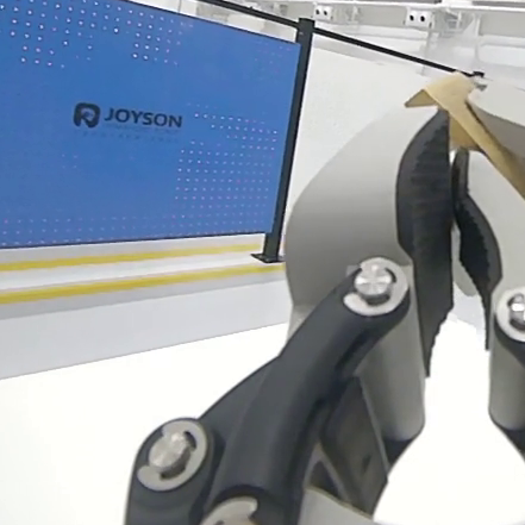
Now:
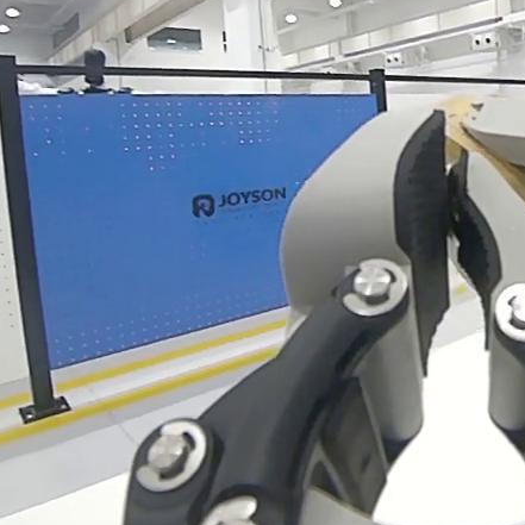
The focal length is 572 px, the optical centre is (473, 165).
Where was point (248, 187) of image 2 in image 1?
[140, 107]
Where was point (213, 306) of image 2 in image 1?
[73, 224]
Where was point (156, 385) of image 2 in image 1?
out of view
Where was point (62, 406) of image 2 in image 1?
out of view
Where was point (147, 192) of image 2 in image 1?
[24, 86]
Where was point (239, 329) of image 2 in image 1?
[99, 253]
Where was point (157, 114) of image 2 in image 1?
[57, 5]
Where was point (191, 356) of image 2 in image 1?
[36, 271]
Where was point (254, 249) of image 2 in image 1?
[132, 173]
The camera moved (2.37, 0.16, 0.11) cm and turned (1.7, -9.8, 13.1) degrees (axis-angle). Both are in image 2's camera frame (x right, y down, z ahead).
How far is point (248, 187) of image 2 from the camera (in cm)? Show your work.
Match in image 1: (140, 107)
Lens distortion: too large to triangulate
Estimated depth ≈ 229.9 cm
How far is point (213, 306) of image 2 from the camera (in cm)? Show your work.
Match in image 1: (73, 224)
Lens distortion: too large to triangulate
Estimated depth ≈ 220.3 cm
